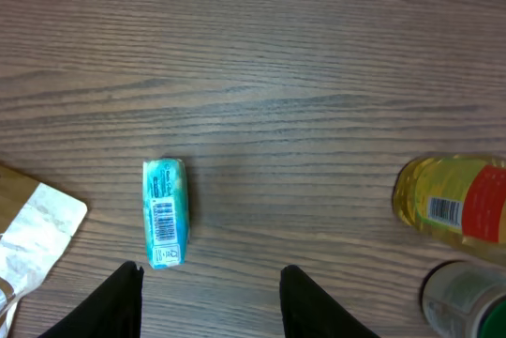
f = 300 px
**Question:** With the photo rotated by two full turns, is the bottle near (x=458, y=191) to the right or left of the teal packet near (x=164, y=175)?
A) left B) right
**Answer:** B) right

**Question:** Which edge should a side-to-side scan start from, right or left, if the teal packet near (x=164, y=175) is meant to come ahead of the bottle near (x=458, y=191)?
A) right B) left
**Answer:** B) left

